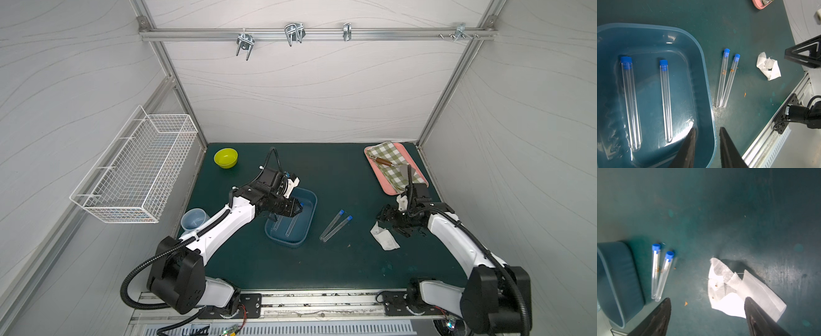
1. Check whether the distance from the camera to the crumpled white gauze wipe @ [735, 288] exceeds 0.068 metres. (yes/no)
Yes
2. Going by depth from the camera, is the spot at pixel [602, 309] the nearer one relative to the spot at pixel [726, 210]? (yes/no)
No
3. Work out whether the spot at pixel [692, 327] or the spot at pixel [658, 184] is the more distant one.
The spot at pixel [692, 327]
